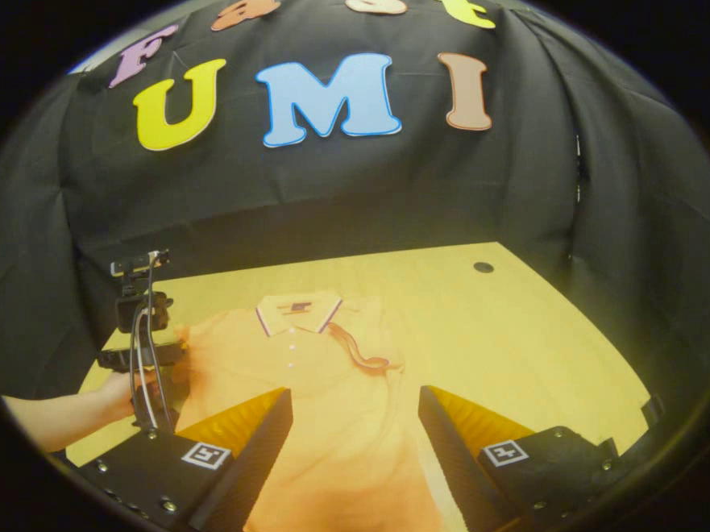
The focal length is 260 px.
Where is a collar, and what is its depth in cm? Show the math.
Location: (312, 307)
Opposite edges: (258, 317), (337, 310)
Apparent span = sqrt((337 - 258)**2 + (317 - 310)**2) = 79 px
Actual span ~ 15.7 cm
Distance from the camera = focal length * actual span / apparent span = 260 * 15.7 / 79 = 51.7 cm
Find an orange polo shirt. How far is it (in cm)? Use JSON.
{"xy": [344, 374], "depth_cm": 36.3}
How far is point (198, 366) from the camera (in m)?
0.37
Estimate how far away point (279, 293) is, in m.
0.56
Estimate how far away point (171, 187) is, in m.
0.53
